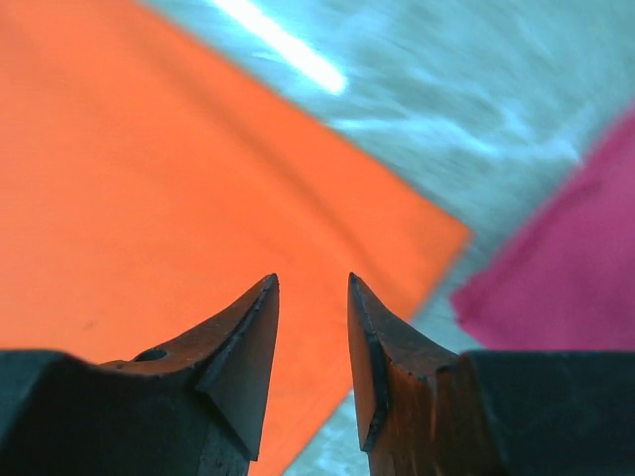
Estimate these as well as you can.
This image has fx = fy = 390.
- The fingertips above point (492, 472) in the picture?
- yes
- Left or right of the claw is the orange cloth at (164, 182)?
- left
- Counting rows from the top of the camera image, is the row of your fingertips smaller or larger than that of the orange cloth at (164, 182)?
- larger
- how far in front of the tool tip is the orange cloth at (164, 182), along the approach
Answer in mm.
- roughly 114 millimetres
